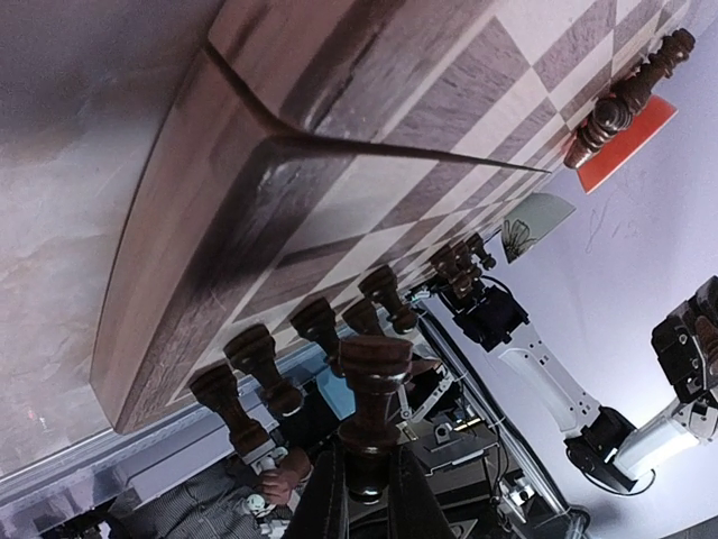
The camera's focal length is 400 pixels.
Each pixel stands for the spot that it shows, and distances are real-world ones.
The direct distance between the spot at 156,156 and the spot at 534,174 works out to 21.0 centimeters.
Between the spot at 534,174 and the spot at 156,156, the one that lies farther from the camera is the spot at 534,174.
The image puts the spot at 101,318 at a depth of 9.8 centimeters.
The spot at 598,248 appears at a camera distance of 66.5 centimeters.
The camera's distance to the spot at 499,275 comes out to 80.8 centimeters.
